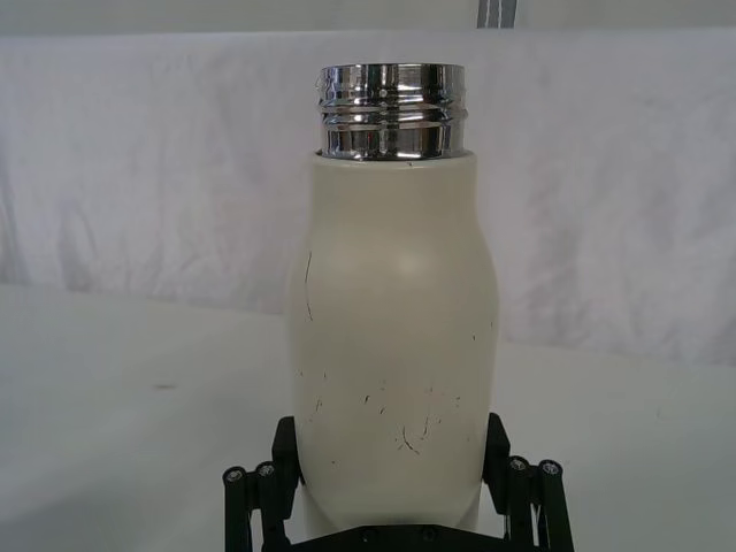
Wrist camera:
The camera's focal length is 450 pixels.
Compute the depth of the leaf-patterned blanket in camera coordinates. I can't see the leaf-patterned blanket here.
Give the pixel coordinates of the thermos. (391, 346)
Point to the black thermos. I can't spot any black thermos.
